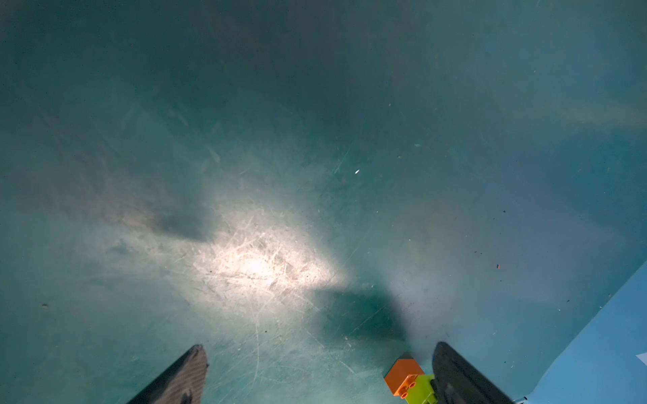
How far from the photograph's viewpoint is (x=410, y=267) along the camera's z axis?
19.6cm

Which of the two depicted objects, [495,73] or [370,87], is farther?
[495,73]

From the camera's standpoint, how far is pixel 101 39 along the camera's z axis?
0.080m

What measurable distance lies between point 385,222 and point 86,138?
162 mm

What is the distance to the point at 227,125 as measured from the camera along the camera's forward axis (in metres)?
0.104

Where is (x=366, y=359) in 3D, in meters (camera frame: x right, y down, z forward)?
(0.047, 0.141, 0.233)

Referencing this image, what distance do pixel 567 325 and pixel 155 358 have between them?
69.4 centimetres

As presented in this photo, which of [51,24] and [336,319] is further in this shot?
[336,319]

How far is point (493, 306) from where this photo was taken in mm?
291

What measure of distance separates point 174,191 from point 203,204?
0.014 meters

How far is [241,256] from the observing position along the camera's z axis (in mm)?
134

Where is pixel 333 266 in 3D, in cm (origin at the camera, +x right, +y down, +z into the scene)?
(0.9, 3.7, 16.4)

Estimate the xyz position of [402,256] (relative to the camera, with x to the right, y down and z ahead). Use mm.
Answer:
(68, 33, 186)

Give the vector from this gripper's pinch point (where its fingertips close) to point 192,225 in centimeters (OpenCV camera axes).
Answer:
(-6.6, -4.4, 2.2)

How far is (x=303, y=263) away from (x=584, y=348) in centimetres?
80.3

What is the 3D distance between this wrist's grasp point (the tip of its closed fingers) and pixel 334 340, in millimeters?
120

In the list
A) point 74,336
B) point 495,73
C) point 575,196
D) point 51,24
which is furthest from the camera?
point 575,196

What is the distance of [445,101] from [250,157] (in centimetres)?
12.2

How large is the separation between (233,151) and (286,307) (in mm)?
109

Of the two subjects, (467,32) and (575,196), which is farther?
(575,196)

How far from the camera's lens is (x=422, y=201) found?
169 mm

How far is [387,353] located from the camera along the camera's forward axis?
0.244 meters

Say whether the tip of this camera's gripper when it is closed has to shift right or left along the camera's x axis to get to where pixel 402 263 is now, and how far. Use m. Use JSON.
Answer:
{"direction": "right", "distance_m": 0.069}

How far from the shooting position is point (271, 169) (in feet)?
0.393

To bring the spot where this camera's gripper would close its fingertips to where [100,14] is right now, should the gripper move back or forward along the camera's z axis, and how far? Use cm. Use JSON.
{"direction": "back", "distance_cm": 1.8}

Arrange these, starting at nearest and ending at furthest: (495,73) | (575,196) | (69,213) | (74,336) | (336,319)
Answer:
(69,213)
(74,336)
(495,73)
(336,319)
(575,196)

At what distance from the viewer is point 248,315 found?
155 millimetres
